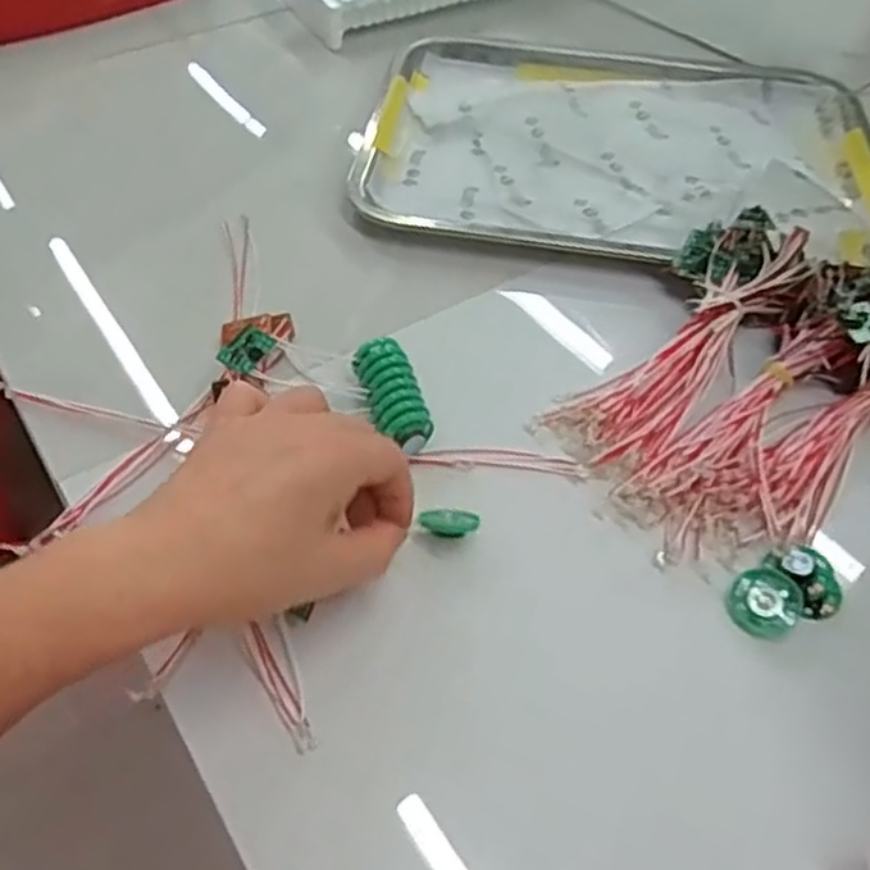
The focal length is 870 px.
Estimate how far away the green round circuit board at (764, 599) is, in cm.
38.0
